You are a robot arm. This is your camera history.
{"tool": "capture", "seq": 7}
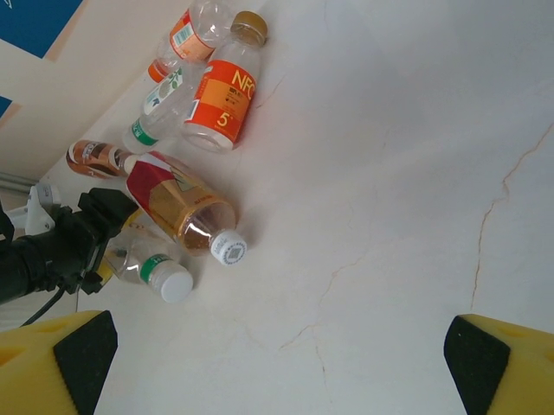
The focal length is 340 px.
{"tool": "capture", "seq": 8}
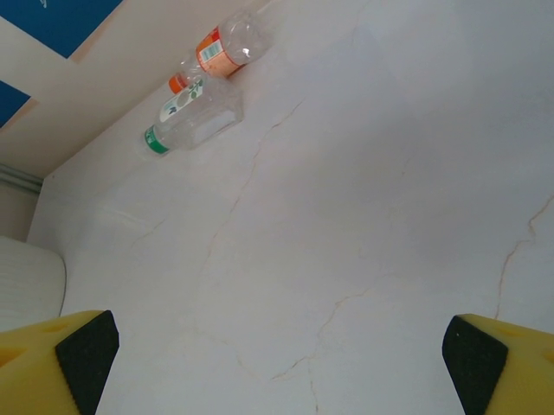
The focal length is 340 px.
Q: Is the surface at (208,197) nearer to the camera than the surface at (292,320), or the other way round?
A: the surface at (292,320)
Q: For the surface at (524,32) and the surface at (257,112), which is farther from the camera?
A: the surface at (257,112)
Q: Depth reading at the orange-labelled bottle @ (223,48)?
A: 423 millimetres
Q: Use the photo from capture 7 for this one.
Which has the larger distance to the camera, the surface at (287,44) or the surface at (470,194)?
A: the surface at (287,44)
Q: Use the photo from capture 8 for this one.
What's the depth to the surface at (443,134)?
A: 265 millimetres
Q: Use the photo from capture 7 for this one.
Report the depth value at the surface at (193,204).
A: 330 millimetres
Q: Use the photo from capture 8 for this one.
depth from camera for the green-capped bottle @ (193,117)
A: 415 millimetres
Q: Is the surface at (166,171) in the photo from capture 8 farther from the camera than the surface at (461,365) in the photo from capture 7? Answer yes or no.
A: yes
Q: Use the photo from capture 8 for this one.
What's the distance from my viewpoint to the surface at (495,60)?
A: 262 millimetres
